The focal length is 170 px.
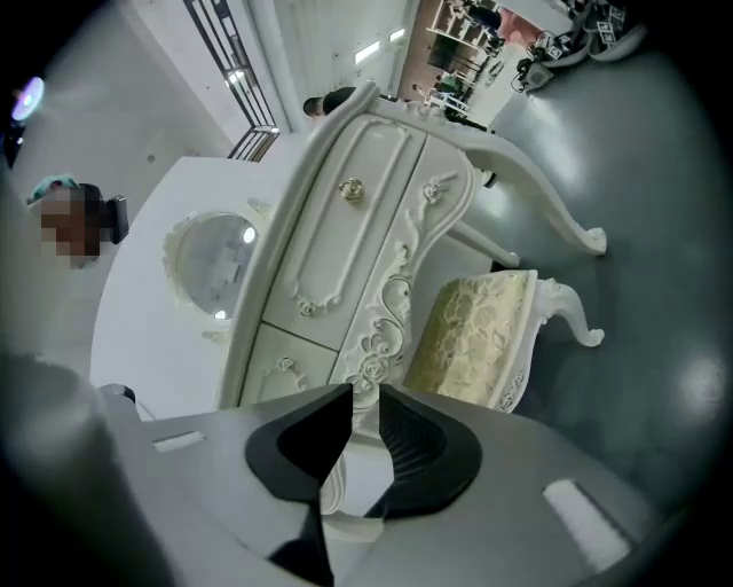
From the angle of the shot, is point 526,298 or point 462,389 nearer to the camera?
point 526,298

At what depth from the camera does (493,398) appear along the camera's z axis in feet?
0.590

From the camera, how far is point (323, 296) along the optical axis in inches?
8.65

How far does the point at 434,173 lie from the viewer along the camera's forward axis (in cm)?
20.3

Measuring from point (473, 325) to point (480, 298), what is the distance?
0.045 meters

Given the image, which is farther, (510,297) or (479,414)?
(510,297)

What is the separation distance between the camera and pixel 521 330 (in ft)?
0.598

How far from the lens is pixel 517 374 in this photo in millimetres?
178

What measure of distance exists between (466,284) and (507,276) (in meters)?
0.087

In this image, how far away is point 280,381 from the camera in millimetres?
214

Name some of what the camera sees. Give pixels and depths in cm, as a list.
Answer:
- stool (475, 338): 22.9 cm
- white dressing table (355, 218): 21.1 cm

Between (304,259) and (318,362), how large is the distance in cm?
13.8

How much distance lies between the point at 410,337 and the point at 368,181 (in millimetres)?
213

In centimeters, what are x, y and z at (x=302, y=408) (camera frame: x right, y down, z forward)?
(-3.0, 5.2, 7.1)

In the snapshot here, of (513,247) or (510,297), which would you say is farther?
(513,247)

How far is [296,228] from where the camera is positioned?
0.208 meters

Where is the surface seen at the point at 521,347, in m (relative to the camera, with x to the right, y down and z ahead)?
(0.204, 0.066, 0.179)

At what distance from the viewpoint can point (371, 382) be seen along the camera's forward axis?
0.706 feet
